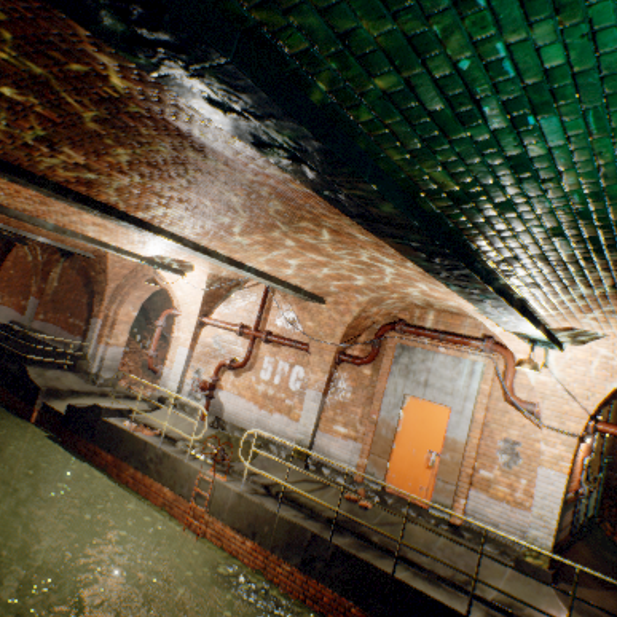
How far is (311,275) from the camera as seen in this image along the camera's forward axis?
9.98 m

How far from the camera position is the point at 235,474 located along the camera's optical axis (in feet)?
39.0

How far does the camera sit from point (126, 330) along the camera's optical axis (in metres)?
18.6

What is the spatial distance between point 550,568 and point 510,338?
13.3 ft

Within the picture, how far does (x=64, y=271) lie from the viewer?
2085 centimetres

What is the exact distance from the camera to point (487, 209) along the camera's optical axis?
3.76 metres

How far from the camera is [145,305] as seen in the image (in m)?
25.2

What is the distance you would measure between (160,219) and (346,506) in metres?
7.22

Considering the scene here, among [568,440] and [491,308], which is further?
[568,440]

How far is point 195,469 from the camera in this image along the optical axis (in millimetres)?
11465

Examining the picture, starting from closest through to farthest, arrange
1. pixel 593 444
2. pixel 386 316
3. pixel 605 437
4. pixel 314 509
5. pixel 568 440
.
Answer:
pixel 568 440
pixel 314 509
pixel 386 316
pixel 593 444
pixel 605 437

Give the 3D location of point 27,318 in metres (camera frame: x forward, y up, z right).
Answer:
(21.30, -0.36, -11.92)

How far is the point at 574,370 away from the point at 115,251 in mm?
10575

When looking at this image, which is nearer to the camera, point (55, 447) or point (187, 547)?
point (187, 547)

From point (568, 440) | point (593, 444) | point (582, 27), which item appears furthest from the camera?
point (593, 444)

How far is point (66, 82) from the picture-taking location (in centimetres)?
399

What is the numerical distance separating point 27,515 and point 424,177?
16307 mm

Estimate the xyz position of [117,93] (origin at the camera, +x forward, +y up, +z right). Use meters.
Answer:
(3.88, 1.70, -1.51)

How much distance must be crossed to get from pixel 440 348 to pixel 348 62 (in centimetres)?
949

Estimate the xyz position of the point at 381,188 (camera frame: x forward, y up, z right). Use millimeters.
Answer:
(3277, 780, 470)

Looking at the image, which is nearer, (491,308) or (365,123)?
(365,123)

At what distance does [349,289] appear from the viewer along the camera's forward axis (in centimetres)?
1086

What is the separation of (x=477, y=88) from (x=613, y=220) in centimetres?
201
